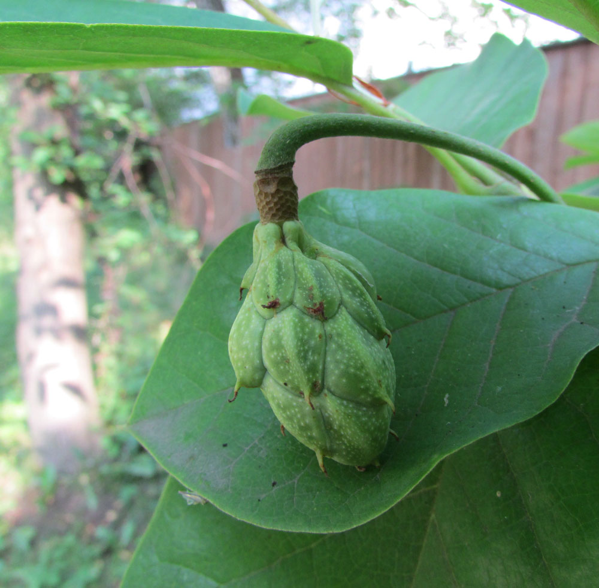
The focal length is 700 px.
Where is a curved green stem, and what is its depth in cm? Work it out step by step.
Position in the image: (392, 130)
Opposite edges: (277, 130), (562, 200)
Span in pixels = sqrt((562 - 277)^2 + (200 - 130)^2) = 293 px
Real span ≈ 6.6 cm
Depth = focal length * real span / span in pixels = 700 * 6.6 / 293 = 15.8 cm
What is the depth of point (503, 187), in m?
0.20
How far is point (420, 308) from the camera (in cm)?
18.1
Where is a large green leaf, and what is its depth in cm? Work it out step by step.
Position in the image: (482, 93)
Opposite edges: (410, 113), (545, 72)
Span in pixels = sqrt((545 - 410)^2 + (113 - 72)^2) = 141 px
Real span ≈ 5.0 cm
Depth = focal length * real span / span in pixels = 700 * 5.0 / 141 = 24.8 cm
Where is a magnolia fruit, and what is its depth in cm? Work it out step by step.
Position in the image: (315, 344)
Opposite edges: (270, 222), (360, 468)
Span in pixels = sqrt((360 - 270)^2 + (468 - 222)^2) = 262 px
Real span ≈ 5.6 cm
Depth = focal length * real span / span in pixels = 700 * 5.6 / 262 = 15.0 cm
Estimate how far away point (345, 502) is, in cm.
15.9
